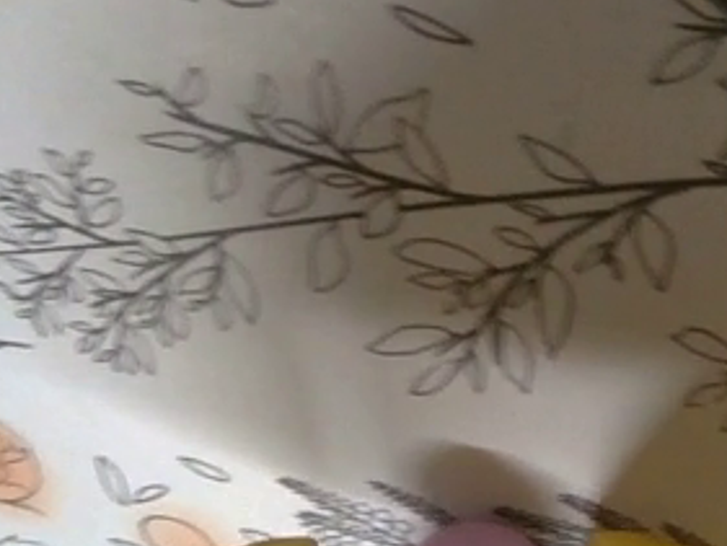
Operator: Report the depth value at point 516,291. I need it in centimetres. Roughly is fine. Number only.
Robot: 8
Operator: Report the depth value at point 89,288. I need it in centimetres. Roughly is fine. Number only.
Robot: 10
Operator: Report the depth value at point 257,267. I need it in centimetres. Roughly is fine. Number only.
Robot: 9
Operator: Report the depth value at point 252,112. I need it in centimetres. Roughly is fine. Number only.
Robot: 8
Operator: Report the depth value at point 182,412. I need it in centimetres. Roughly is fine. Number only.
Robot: 10
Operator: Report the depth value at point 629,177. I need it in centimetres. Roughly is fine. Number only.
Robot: 7
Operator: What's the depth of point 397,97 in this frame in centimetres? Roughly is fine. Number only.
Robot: 7
